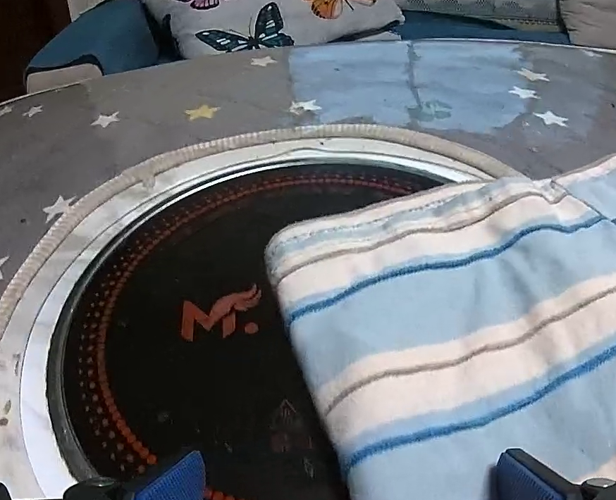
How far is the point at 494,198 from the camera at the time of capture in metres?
0.222

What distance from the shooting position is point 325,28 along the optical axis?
130.1 centimetres

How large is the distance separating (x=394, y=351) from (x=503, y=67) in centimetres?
34.9

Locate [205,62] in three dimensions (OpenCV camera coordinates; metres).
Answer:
(-0.096, -0.176, 0.462)

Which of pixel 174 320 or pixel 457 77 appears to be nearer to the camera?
pixel 174 320

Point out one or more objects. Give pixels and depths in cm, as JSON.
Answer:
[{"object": "round black cooktop", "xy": [180, 340], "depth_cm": 21.3}]

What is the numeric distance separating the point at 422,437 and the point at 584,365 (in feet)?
0.206

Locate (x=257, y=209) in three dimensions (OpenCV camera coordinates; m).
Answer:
(-0.027, -0.022, 0.278)

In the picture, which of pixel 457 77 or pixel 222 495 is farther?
pixel 457 77

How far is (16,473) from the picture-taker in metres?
0.165

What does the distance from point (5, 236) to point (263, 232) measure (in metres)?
0.162

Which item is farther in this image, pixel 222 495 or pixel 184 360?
pixel 184 360

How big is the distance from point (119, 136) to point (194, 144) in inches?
2.72

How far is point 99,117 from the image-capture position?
1.282ft

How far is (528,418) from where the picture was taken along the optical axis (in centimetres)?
15.0

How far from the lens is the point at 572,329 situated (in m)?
0.168

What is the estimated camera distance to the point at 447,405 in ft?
0.507

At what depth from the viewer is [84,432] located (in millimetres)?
180
